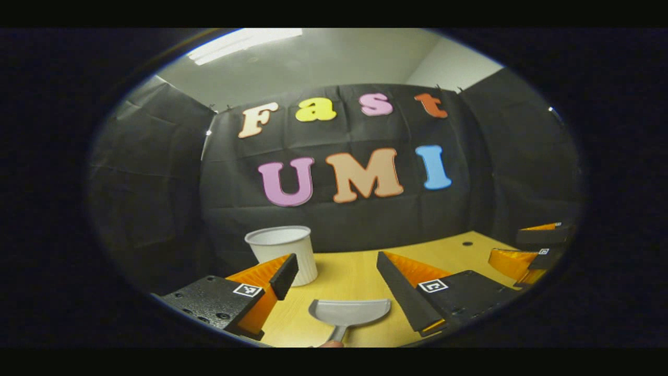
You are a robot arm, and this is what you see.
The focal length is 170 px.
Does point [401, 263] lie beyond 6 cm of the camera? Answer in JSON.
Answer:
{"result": true}
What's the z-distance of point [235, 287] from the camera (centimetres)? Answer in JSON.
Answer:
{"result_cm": 7}
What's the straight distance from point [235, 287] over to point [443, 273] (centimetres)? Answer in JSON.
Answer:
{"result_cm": 13}
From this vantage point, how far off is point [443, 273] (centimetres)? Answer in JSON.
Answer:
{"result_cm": 8}
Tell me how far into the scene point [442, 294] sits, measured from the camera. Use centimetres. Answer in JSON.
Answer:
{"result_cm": 5}
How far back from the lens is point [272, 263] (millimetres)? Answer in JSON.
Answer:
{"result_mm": 119}
